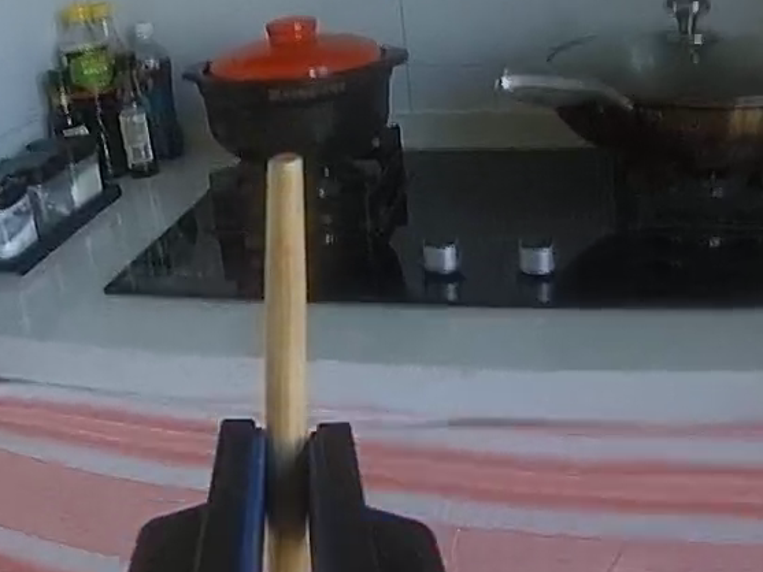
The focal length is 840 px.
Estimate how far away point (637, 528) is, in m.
0.498
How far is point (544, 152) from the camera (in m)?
1.048
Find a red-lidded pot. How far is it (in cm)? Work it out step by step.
Location: (306, 92)
Opposite edges: (201, 91), (390, 84)
Span in the image = √((390 − 201)² + (91 − 84)²) = 189 px
Physical span ≈ 20.3 cm
Distance from the camera = focal length × physical span ÷ span in the image = 840 × 20.3 ÷ 189 = 90.2 cm
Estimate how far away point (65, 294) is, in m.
0.845
